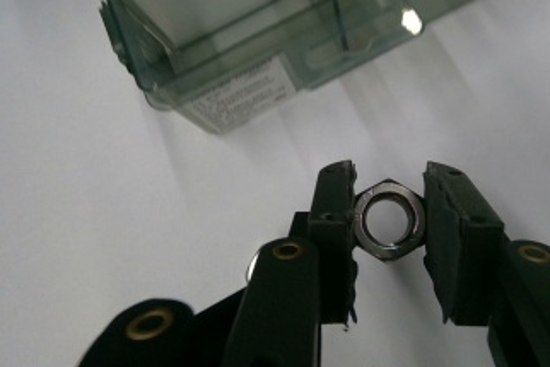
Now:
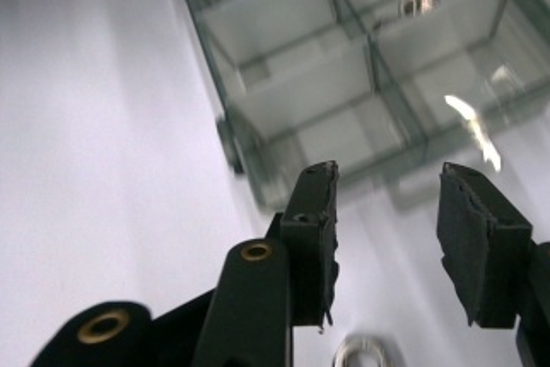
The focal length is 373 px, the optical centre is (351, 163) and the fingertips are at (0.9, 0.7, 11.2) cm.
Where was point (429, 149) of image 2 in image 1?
[342, 23]
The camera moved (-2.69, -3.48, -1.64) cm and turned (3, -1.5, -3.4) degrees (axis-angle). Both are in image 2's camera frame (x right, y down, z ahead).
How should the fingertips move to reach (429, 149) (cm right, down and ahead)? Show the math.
Match in image 1: (342, 23)
Lens distortion: small
Without the rotation = (342, 23) rotated by (-3, 1.5, 3.4) degrees = (359, 45)
Disparity in y = 45 - 149 = -104 px
Pixels from centre = 45 - 163 = -118 px
Depth = (focal length * move down - pixels from centre * move ahead) / disparity = (373 * (-3.48) - (-118) * (-1.64)) / (-104) = (-1298.04 - 193.52) / (-104) = -1491.56 / (-104) = 14.3 cm
Right of the camera = (x - centre x) * depth / focal length = (429 - 351) * 14.3 / 373 = 3.0 cm
Down from the camera = (y - centre y) * depth / focal length = (149 - 163) * 14.3 / 373 = -0.5 cm
From the fingertips = (right, down, depth) - fingertips = (3.0, -0.5, 14.3) - (0.9, 0.7, 11.2) = (2.1, -1.2, 3.1) cm
Between the fingers? no
